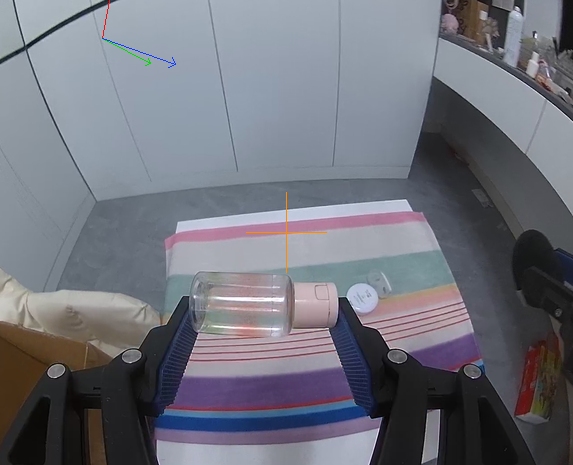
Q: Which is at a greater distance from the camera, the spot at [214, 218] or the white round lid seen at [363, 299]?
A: spot at [214, 218]
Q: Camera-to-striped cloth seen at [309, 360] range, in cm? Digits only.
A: 38.8
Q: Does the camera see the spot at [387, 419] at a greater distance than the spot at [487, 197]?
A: No
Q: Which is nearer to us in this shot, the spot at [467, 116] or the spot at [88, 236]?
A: spot at [88, 236]
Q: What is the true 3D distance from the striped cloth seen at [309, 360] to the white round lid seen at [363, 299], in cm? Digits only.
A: 13.6
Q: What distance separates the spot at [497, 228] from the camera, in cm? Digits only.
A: 114.2
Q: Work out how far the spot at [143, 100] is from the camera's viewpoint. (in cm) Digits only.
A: 94.4
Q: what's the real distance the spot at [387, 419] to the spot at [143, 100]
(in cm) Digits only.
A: 124.7
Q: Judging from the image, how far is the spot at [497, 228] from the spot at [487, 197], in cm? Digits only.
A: 24.5
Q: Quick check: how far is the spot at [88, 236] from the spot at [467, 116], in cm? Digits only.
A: 240.0
